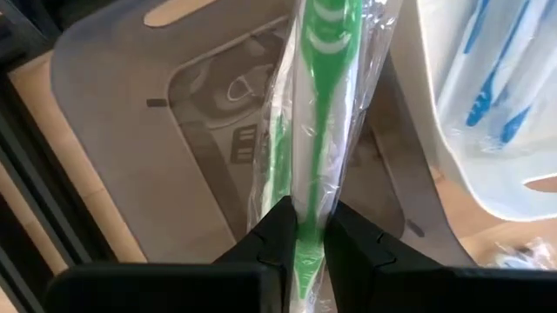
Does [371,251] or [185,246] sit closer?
[371,251]

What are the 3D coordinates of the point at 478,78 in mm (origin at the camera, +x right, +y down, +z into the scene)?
(119, -49, 168)

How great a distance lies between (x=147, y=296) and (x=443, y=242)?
0.219 meters

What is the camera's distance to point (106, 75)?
18.8 cm

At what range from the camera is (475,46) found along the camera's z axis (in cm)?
16.8

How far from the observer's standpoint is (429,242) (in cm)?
20.4

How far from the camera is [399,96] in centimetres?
18.6

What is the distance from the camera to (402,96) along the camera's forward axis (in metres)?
0.186

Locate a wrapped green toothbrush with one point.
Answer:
(324, 114)

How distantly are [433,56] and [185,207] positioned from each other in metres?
0.196

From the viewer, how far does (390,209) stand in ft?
0.657

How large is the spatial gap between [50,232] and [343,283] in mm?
218

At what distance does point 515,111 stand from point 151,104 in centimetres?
23.0

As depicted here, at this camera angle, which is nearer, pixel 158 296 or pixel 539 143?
pixel 158 296

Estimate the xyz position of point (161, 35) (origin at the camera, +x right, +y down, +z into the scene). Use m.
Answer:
(-0.078, -0.081, 0.183)

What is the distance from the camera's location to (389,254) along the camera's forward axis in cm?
6.3

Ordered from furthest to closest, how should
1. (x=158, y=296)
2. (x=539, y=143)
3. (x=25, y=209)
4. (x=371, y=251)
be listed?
(x=25, y=209), (x=539, y=143), (x=371, y=251), (x=158, y=296)

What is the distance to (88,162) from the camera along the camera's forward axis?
203mm
